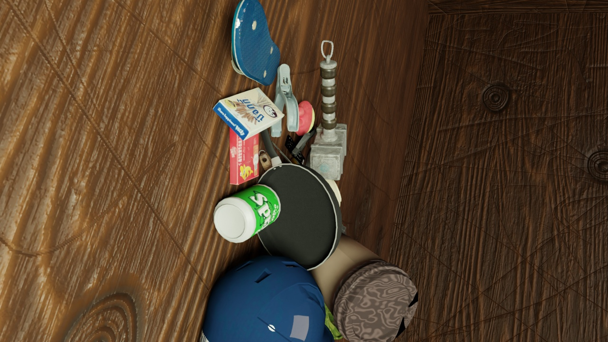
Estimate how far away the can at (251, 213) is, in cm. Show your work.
Edge pixels: (215, 229), (278, 197)
True span across the view ~ 13.9 cm
Span in pixels = sqrt((278 - 215)**2 + (229 - 197)**2) = 71 px
Focal length ~ 440 px
Depth = focal length * true span / span in pixels = 440 * 13.9 / 71 = 86.1 cm
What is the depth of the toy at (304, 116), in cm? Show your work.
Edge pixels: (305, 100), (301, 136)
True span across the view ~ 9.2 cm
Span in pixels = sqrt((305 - 301)**2 + (136 - 100)**2) = 36 px
Depth = focal length * true span / span in pixels = 440 * 9.2 / 36 = 112.4 cm
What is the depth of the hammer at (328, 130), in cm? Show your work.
Edge pixels: (332, 41), (318, 172)
True span across the view ~ 32.3 cm
Span in pixels = sqrt((332 - 318)**2 + (172 - 41)**2) = 132 px
Depth = focal length * true span / span in pixels = 440 * 32.3 / 132 = 107.7 cm
